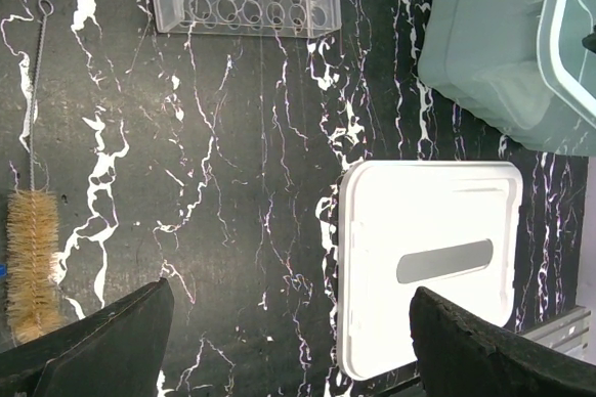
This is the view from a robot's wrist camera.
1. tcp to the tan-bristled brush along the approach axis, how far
87 millimetres
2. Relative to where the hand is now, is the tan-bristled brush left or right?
left
